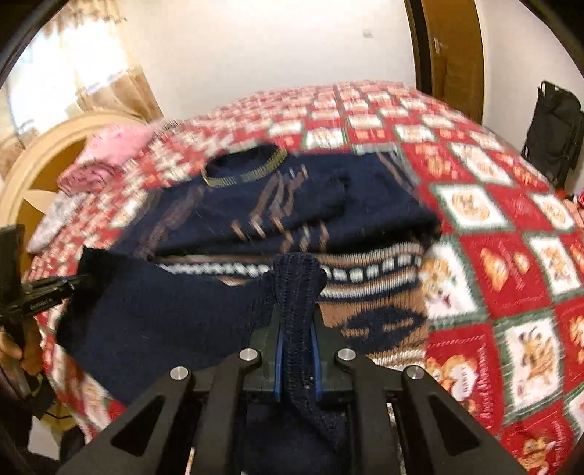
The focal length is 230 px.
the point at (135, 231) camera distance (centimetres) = 30
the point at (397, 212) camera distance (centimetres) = 18
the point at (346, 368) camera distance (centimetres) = 7
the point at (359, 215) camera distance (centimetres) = 20
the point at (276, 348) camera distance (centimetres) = 8
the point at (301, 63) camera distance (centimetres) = 164
